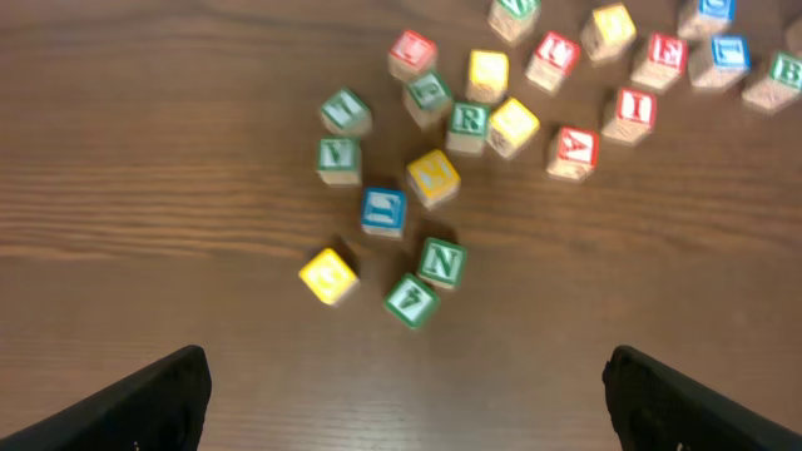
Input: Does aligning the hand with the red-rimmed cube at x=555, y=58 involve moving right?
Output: Yes.
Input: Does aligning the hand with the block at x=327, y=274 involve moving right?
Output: No.
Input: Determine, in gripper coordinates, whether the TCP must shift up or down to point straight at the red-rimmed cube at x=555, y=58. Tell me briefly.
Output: The gripper should go up.
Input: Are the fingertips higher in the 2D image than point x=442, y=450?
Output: Yes.
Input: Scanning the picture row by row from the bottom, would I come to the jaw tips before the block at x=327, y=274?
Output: Yes.
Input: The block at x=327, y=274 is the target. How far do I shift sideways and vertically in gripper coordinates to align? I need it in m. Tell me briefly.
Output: Go 0.056 m left and 0.092 m down.
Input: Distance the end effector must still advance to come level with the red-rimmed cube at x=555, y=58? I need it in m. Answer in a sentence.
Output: Along the gripper's pointing direction, the red-rimmed cube at x=555, y=58 lies ahead of the fingertips by 0.297 m.
